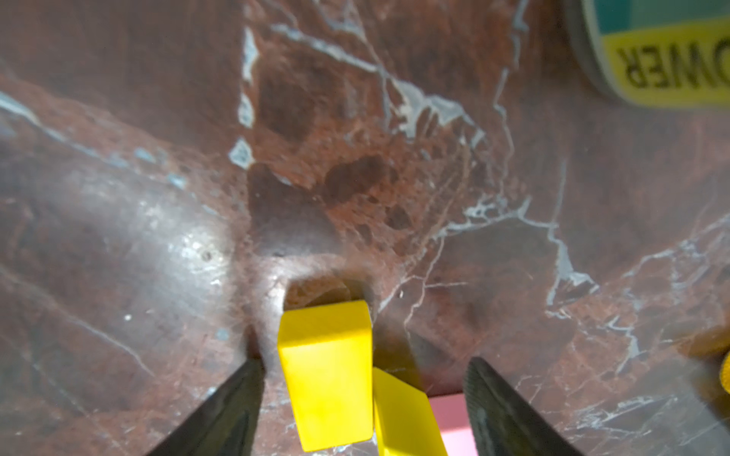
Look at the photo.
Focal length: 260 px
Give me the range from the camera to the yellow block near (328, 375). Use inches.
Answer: Roughly 3 inches from the viewpoint.
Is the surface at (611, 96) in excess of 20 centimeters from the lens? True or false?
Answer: false
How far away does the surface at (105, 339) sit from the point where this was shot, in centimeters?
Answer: Estimated at 8 centimeters.
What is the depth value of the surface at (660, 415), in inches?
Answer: It's about 7 inches away.
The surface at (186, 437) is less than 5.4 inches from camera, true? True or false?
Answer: true
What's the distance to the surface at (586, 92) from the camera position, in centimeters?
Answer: I'd say 7 centimeters.
